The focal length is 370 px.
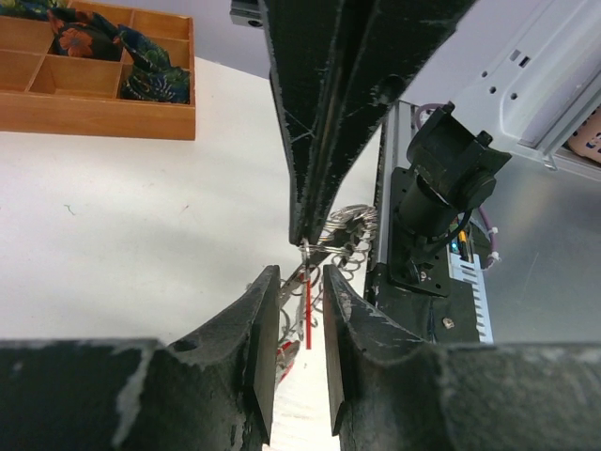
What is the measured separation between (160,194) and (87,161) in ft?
0.305

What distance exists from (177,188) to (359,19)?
36.3 centimetres

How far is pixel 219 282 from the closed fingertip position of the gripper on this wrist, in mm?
218

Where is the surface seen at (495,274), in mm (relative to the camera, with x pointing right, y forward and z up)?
(226, 435, -60)

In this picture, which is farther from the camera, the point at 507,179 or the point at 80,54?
the point at 507,179

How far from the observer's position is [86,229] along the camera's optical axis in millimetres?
351

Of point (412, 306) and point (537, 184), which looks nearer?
point (412, 306)

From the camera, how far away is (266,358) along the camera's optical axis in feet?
0.298

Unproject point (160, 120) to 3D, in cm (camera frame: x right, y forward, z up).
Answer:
(-17.5, 43.7, 12.5)

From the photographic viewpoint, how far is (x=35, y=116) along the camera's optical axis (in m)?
0.401

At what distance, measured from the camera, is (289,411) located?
0.947ft

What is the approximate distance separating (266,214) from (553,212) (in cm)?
44.1

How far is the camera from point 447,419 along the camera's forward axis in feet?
0.101

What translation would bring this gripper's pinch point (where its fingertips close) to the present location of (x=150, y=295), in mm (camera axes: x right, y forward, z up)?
(-136, 174, -43)

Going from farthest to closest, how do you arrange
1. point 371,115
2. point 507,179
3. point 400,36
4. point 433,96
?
point 433,96 > point 507,179 > point 371,115 > point 400,36

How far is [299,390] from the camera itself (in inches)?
11.84

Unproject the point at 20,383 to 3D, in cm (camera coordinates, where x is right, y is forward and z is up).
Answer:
(-2.5, 3.1, -1.4)

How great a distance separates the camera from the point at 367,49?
0.090 meters

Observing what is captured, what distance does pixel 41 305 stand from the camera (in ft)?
0.971

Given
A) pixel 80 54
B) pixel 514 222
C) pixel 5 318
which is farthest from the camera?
pixel 514 222

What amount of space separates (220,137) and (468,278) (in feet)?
1.166

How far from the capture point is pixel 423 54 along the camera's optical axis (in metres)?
0.090

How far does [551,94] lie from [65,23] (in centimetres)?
52.5

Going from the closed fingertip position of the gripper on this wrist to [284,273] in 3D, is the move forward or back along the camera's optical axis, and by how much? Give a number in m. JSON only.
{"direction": "forward", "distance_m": 0.221}

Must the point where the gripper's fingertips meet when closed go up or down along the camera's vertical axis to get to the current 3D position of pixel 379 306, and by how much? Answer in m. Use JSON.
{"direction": "down", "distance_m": 0.063}

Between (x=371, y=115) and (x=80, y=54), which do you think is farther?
(x=80, y=54)

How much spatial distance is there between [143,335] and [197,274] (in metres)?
0.072
